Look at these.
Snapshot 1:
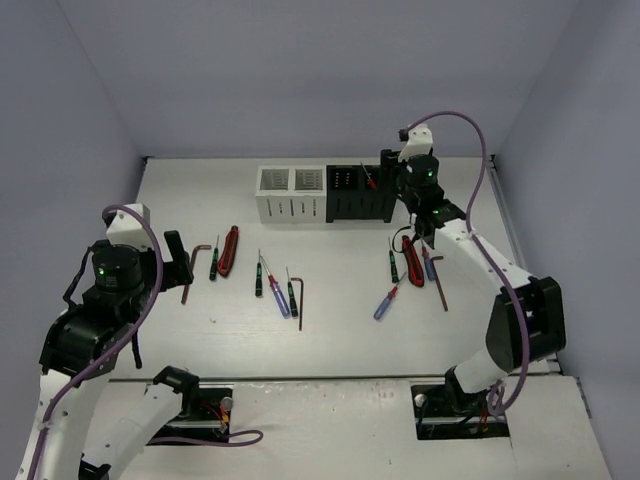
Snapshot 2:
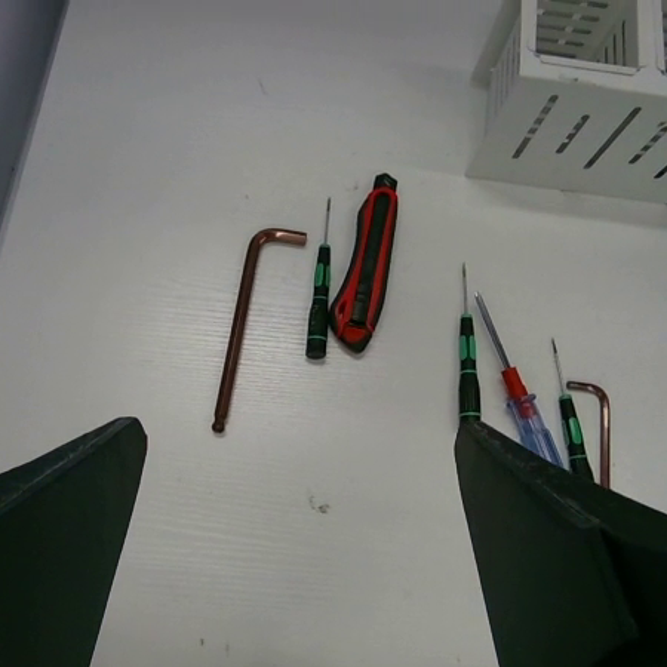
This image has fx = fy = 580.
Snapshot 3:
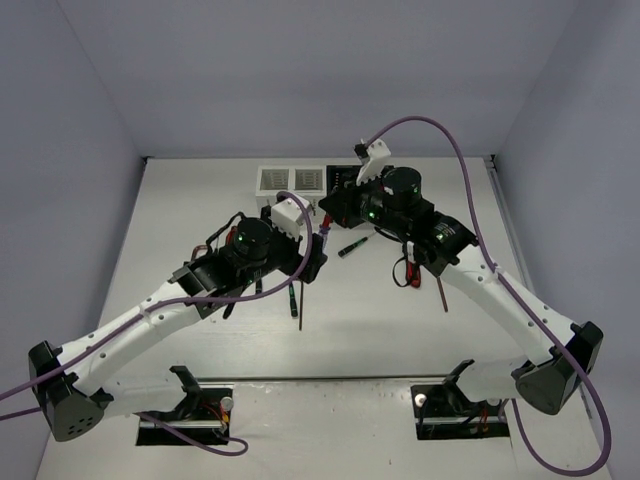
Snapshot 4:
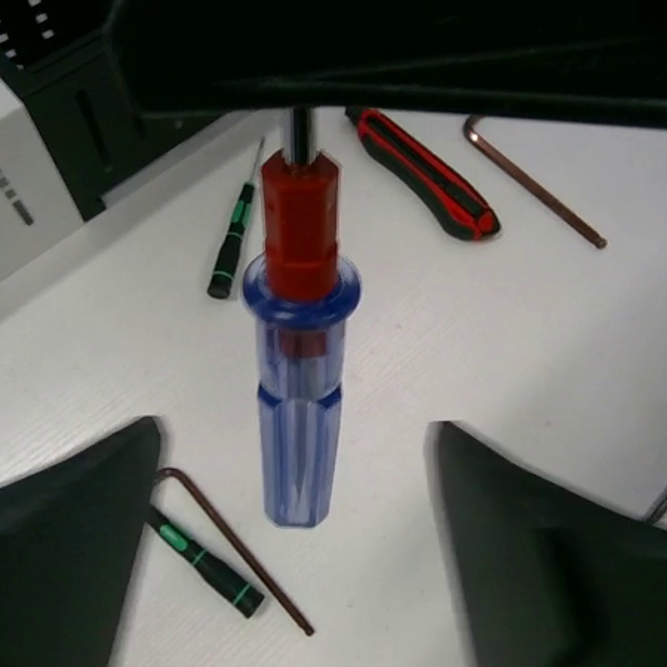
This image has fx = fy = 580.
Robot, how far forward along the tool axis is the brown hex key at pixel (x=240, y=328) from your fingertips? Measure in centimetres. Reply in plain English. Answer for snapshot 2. Around 23.4 centimetres to go.
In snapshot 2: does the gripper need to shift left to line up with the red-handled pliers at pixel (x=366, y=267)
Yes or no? no
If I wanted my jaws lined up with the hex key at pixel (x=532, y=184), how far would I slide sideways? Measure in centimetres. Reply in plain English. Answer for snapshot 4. My estimate is 18.1 centimetres to the right.
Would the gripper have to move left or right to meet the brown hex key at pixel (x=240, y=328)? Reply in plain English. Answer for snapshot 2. Easy: left.
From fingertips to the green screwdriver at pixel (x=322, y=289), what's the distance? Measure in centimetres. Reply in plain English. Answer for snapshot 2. My estimate: 32.9 centimetres.
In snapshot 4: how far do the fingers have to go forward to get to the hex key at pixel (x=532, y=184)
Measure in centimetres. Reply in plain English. 34.0 centimetres in the pointing direction.
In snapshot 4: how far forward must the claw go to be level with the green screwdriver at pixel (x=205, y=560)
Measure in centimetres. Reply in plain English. About 5.2 centimetres, forward only.
